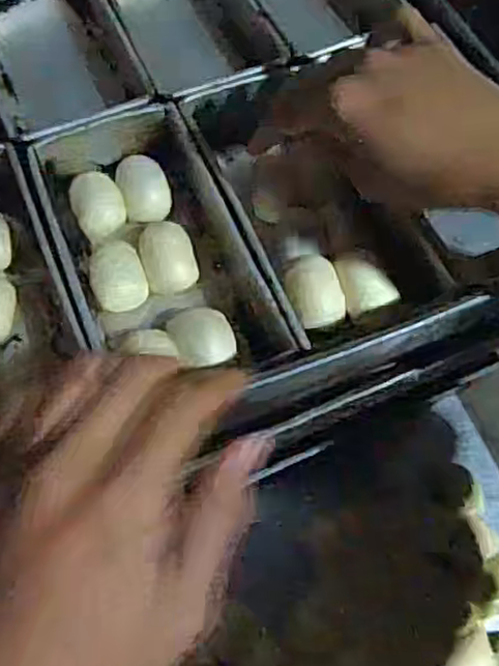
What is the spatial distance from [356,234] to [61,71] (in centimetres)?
27.6

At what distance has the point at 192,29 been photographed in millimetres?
546

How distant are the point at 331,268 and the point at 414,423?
0.235 m

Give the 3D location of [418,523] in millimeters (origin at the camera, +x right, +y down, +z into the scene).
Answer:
(132, 144, 598)

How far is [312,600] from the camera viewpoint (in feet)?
1.876

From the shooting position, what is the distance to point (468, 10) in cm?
170.7

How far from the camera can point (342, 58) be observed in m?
0.462

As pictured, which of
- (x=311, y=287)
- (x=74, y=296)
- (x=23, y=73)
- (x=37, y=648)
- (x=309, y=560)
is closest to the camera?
(x=37, y=648)

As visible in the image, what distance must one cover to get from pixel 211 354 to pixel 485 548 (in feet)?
1.050

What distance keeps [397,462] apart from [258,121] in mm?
307

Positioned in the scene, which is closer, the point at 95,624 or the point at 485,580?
the point at 95,624

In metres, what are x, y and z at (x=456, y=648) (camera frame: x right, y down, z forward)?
(0.150, 0.224, 0.575)

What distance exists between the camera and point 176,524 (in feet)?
0.858

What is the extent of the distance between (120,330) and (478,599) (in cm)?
35.6

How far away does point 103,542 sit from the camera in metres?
0.247

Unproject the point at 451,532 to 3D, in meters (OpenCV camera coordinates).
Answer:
(0.158, 0.151, 0.599)

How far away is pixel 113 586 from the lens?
0.250 m

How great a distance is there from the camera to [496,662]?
0.575 meters

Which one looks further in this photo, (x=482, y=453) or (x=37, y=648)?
(x=482, y=453)

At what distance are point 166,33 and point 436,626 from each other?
50.2cm

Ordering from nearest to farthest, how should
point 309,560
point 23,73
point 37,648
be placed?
point 37,648 → point 23,73 → point 309,560

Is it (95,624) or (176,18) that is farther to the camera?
(176,18)

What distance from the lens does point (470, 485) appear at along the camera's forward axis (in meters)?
0.616
